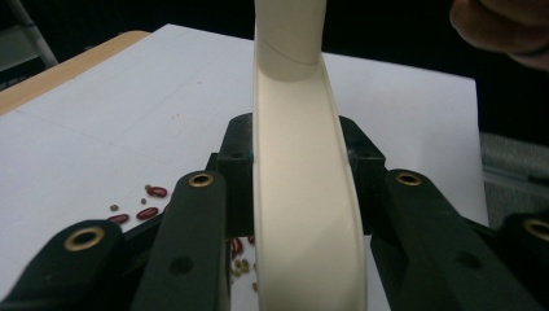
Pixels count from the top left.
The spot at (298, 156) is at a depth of 8 cm.
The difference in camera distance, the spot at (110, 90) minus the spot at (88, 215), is 13 cm.
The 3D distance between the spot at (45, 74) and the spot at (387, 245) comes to 54 cm.
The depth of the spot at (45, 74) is 42 cm.
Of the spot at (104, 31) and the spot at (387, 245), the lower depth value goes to the spot at (387, 245).
